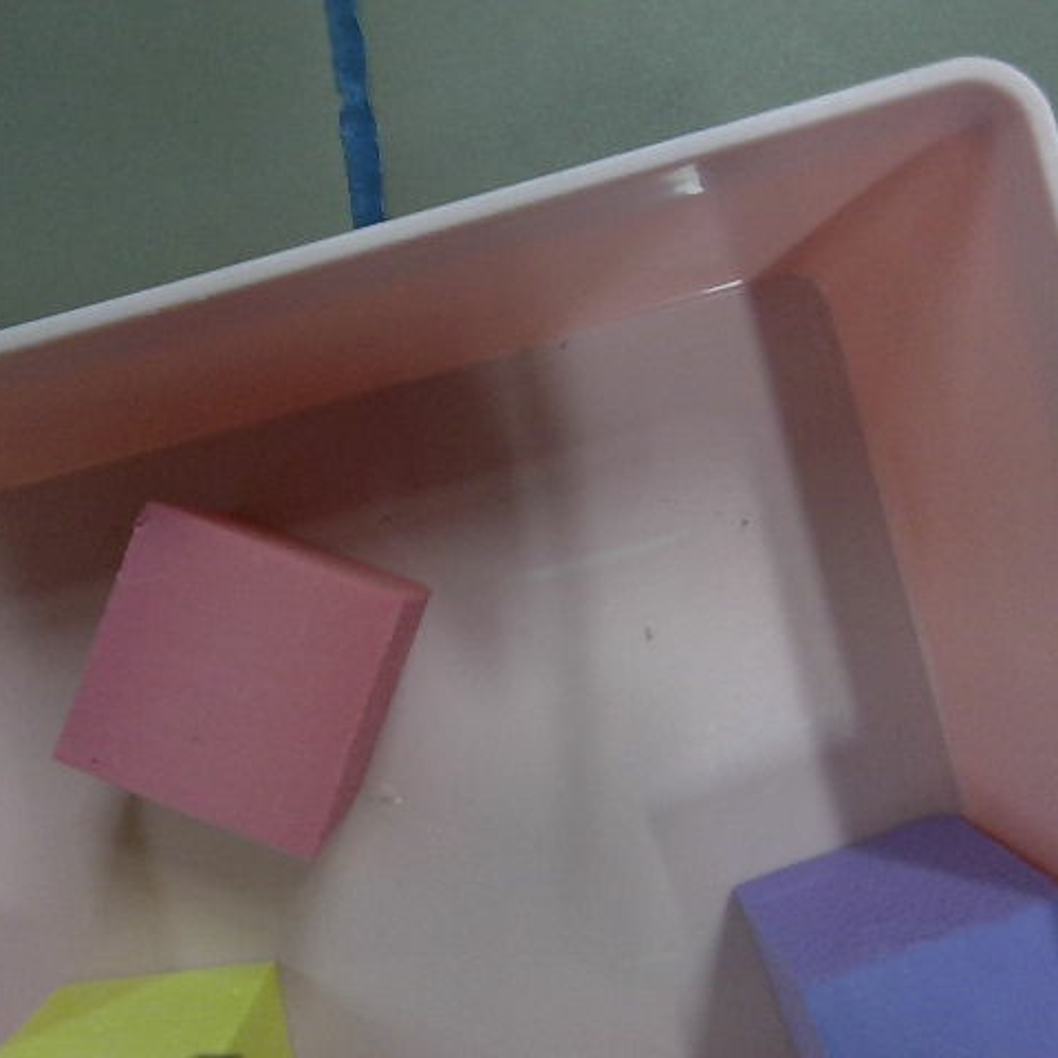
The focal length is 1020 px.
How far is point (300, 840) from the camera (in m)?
0.23
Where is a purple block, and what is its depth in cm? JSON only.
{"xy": [915, 942], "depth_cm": 21.8}
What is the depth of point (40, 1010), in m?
0.28
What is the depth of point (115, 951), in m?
0.29
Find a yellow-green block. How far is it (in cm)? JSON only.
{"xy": [221, 1012], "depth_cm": 25.8}
